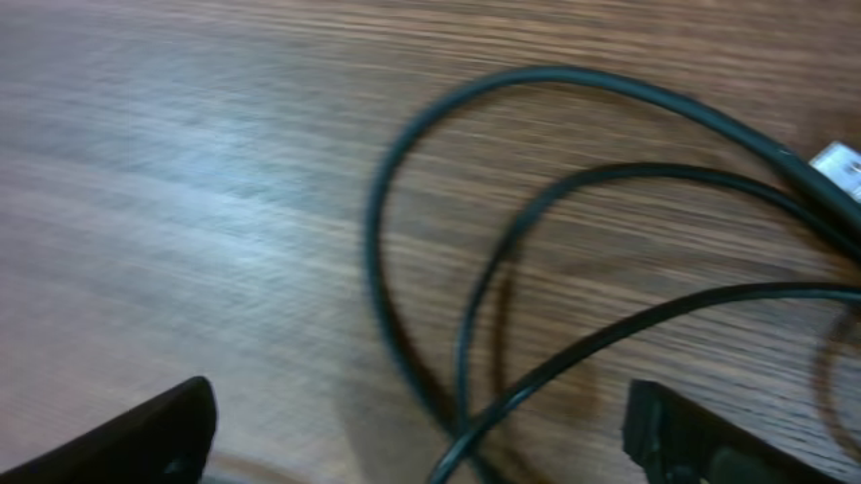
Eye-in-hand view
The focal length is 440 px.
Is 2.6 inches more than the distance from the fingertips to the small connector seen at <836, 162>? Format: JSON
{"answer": false}
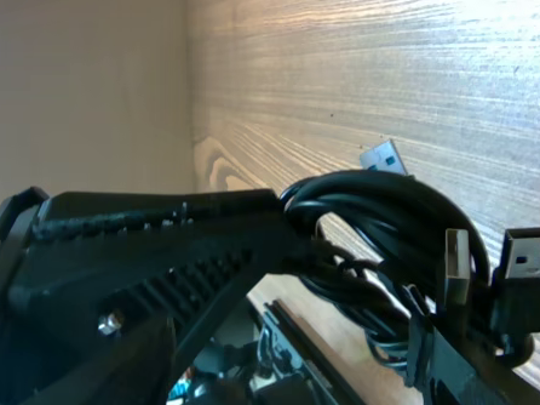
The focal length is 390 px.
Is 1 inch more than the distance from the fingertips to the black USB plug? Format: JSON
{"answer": false}
